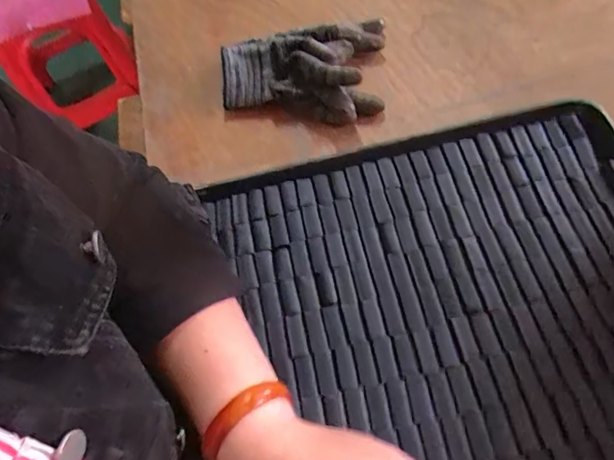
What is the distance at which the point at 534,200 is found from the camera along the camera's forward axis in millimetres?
388

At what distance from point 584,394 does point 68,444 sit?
314 mm

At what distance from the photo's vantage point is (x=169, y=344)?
28.7cm

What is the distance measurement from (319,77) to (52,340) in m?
0.345

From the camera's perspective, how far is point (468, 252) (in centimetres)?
37.5

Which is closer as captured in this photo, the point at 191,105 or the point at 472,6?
the point at 191,105

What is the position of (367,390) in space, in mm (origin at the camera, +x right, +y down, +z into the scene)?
(43, 115, 335)

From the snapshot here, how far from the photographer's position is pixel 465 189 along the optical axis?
0.393 m

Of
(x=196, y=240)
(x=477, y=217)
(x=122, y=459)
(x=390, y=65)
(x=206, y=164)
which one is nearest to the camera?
(x=122, y=459)

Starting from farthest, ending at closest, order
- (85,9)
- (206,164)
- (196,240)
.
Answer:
(85,9) → (206,164) → (196,240)

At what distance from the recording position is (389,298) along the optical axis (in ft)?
1.187

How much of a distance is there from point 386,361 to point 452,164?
0.183 metres

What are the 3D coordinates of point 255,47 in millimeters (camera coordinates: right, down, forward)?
(-55, -195, 503)

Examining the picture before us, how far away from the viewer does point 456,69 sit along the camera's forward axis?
49.4cm

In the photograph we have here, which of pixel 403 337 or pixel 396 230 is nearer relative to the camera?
pixel 403 337

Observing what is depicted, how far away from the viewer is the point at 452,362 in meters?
0.337

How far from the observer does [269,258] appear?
0.394 meters

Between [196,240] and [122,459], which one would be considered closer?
[122,459]

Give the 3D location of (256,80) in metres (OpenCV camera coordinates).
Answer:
(-0.053, -0.157, 0.494)

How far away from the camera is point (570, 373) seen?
12.75 inches

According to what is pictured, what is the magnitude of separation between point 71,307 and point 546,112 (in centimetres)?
40.8

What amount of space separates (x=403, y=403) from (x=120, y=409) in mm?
188

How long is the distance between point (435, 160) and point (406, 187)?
3.8 centimetres
